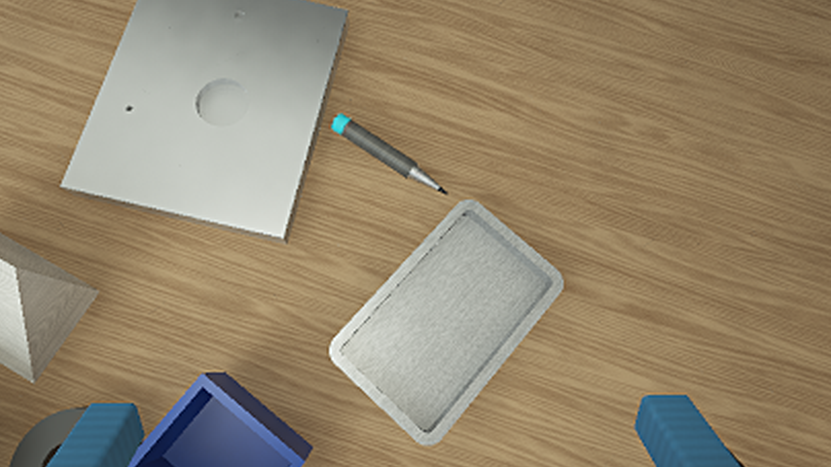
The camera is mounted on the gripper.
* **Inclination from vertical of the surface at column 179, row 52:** 90 degrees
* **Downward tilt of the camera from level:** 74 degrees
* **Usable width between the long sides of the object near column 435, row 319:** 3 inches
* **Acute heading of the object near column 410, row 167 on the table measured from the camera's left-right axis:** 34 degrees
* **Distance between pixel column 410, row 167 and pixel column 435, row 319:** 4 inches
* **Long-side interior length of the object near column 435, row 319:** 5 inches
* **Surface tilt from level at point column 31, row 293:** 90 degrees
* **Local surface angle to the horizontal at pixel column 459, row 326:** 0 degrees
